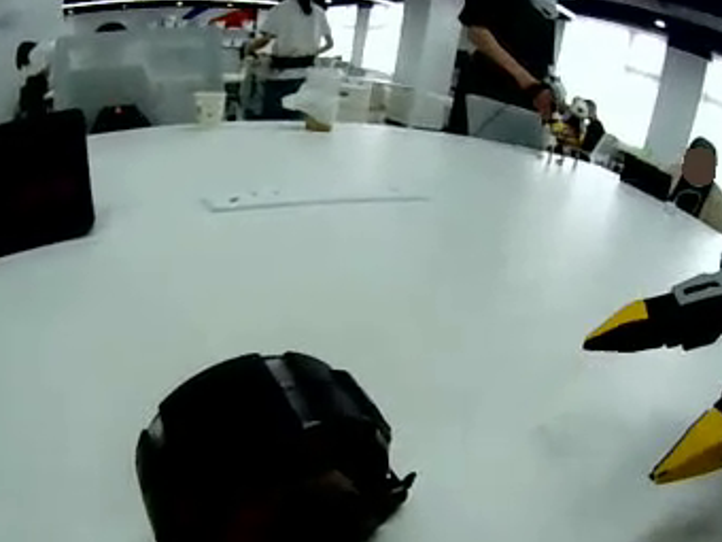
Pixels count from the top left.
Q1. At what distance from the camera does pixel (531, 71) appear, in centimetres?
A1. Approximately 151.5 centimetres.

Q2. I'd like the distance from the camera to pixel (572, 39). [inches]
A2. It's roughly 202.1 inches from the lens.

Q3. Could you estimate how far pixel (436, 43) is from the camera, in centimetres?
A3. Estimated at 561.4 centimetres.

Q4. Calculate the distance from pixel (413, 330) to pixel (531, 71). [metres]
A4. About 1.568 metres.

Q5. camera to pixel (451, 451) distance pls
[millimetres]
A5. About 229 millimetres.

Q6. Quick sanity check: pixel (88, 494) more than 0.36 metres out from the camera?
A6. no

